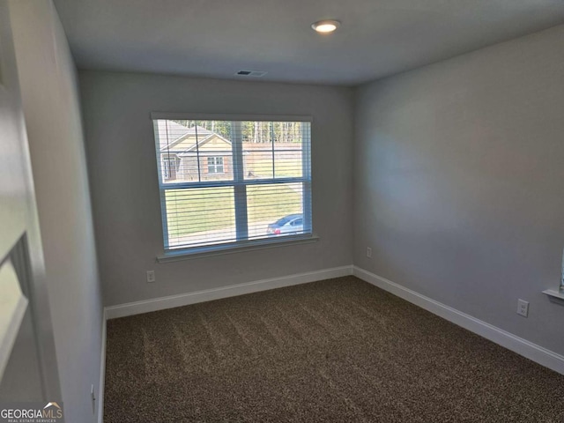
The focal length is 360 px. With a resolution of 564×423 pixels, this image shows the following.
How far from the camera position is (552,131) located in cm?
237

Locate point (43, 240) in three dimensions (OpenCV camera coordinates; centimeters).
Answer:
(-66, 8, 99)

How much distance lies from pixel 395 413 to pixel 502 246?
60.4 inches

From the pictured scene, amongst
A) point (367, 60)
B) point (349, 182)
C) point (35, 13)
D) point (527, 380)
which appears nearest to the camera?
point (35, 13)

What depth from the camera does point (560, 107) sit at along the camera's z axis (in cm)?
230

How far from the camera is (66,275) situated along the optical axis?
4.38 feet

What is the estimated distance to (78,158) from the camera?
90.1 inches

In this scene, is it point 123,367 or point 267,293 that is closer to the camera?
point 123,367

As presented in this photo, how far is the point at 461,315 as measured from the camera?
3146 mm

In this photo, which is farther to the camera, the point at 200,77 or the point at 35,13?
the point at 200,77

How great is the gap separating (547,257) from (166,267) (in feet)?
10.7

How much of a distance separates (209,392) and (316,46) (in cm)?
251

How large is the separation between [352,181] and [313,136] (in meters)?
0.78

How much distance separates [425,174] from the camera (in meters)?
3.38

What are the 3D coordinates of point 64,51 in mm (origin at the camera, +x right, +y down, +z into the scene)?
(-1256, -925, 2053)

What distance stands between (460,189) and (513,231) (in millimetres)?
548

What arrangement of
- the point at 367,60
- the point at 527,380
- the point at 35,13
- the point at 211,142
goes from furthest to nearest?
the point at 211,142
the point at 367,60
the point at 527,380
the point at 35,13

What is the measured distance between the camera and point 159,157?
347cm

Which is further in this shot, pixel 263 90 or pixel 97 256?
pixel 263 90

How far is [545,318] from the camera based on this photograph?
2.53 metres

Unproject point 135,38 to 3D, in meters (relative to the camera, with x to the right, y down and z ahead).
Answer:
(-0.95, -1.12, 2.29)

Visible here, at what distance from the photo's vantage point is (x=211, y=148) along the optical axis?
3656 mm

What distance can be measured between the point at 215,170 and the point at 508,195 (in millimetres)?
2622
